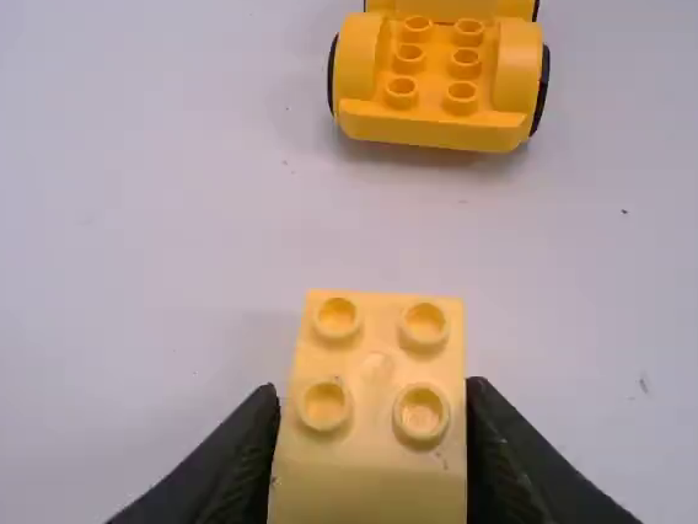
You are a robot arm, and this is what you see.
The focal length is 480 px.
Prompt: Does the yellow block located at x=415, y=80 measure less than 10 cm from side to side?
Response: Yes

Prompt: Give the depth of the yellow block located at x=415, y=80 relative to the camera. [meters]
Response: Approximately 0.137 m

